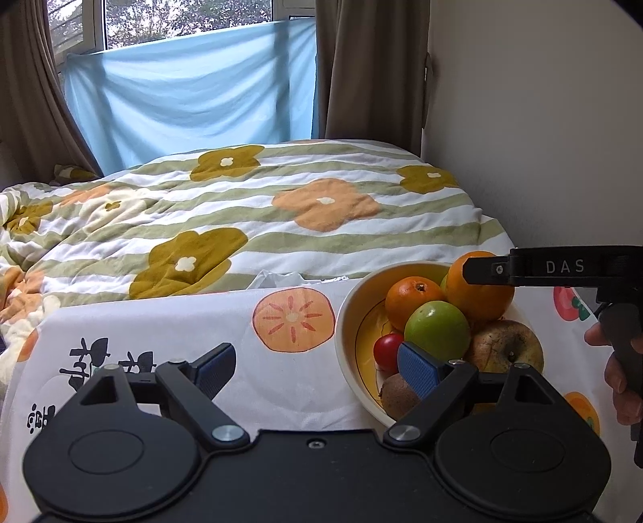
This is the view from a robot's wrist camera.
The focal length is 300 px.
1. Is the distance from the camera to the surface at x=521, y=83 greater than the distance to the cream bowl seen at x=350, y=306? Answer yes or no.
yes
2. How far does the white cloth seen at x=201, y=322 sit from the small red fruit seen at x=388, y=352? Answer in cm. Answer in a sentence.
I get 18.8 cm.
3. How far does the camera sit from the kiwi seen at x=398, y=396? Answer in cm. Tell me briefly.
20.1 cm or so.
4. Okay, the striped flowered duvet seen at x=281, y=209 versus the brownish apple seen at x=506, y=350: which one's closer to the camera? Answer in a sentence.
I'd say the brownish apple.
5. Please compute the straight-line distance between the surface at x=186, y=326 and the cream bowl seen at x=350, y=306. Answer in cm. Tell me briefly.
About 16.8 cm.
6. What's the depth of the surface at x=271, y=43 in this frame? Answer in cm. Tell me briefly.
Approximately 108.1 cm.
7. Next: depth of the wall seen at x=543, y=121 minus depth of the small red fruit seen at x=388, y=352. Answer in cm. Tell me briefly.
36.6 cm farther.
